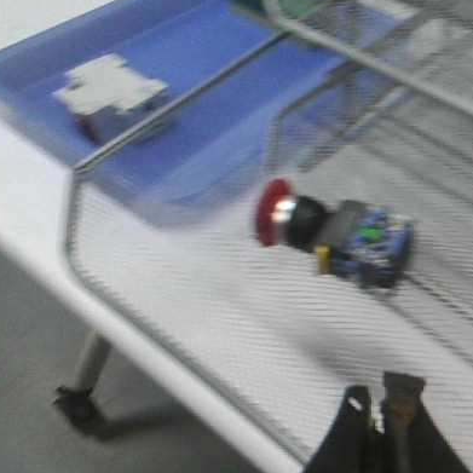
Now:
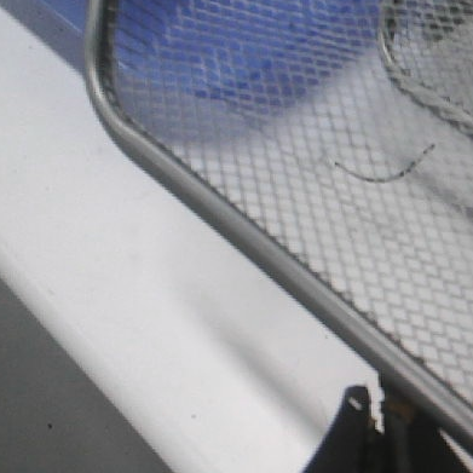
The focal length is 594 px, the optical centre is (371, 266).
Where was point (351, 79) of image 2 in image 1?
hidden
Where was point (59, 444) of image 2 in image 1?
out of view
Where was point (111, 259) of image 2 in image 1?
[127, 284]
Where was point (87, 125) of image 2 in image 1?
[112, 214]
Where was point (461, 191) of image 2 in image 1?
hidden
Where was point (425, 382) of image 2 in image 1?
moved
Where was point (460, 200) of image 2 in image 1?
hidden
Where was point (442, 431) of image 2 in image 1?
on the gripper
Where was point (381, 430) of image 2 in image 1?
on the gripper
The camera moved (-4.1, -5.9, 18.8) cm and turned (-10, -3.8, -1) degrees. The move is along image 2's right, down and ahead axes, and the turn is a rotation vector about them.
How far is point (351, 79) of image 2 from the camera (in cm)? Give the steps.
Same point in image 1: hidden, so can't triangulate
Estimated depth: about 26.7 cm
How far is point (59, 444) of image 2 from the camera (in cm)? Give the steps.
Same point in image 1: out of view, so can't triangulate
Estimated depth: about 89.5 cm
